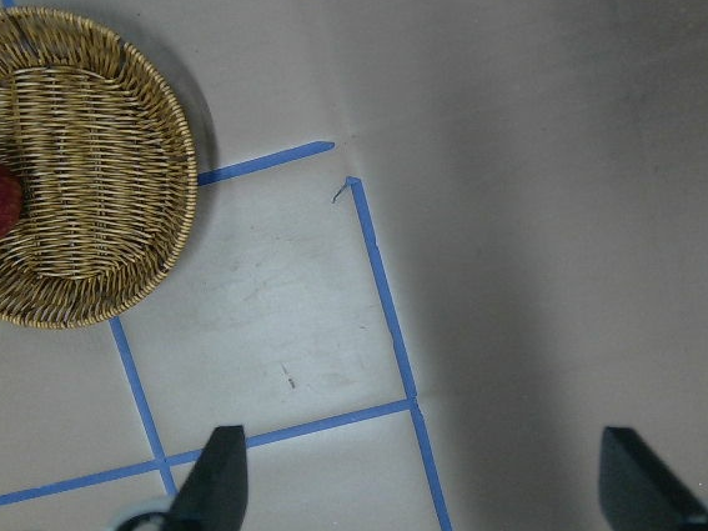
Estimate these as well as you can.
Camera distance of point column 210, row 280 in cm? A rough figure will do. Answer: 50
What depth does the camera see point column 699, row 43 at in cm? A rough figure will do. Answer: 45
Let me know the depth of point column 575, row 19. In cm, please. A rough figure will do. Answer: 45
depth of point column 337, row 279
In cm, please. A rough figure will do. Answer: 49
